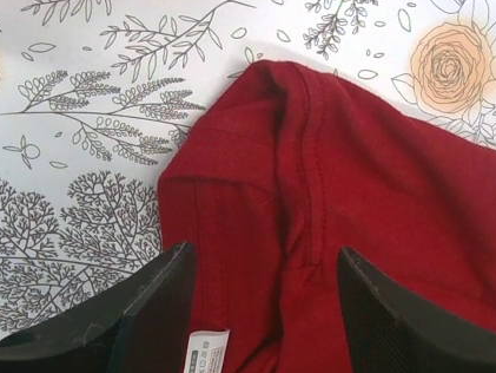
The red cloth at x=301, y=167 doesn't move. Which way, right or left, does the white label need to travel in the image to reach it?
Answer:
right
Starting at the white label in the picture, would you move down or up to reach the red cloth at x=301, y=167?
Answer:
up
